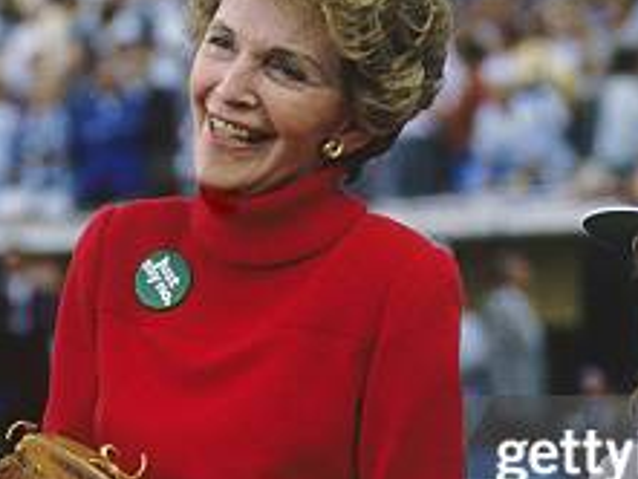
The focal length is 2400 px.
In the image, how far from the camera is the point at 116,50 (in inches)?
609

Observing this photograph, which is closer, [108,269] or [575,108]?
[108,269]

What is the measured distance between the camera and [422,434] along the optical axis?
2.48 meters

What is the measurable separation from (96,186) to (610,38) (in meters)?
3.28

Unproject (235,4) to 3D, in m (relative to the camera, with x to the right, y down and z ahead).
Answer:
(-0.09, -0.25, 2.57)

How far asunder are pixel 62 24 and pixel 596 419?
48.8 feet

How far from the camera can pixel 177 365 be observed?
2497 mm

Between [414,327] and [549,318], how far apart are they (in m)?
10.3

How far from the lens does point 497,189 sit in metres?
13.9

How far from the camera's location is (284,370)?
2.47 metres

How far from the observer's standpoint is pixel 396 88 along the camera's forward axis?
8.45ft

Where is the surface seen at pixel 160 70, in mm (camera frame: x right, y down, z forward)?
(-1048, -1114, 15862)

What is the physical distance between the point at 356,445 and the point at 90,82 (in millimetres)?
13142

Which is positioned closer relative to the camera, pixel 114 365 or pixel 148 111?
pixel 114 365

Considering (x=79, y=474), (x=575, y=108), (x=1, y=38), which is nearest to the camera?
(x=79, y=474)

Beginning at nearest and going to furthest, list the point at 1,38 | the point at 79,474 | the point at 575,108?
the point at 79,474, the point at 575,108, the point at 1,38

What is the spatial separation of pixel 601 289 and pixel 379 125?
715 cm

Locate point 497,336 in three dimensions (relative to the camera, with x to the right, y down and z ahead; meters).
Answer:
(0.91, 0.49, 12.23)

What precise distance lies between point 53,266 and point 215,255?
996 cm

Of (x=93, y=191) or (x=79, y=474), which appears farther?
(x=93, y=191)

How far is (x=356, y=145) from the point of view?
2.61 m

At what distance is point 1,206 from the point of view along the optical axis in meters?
15.7

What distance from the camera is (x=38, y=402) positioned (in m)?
8.42
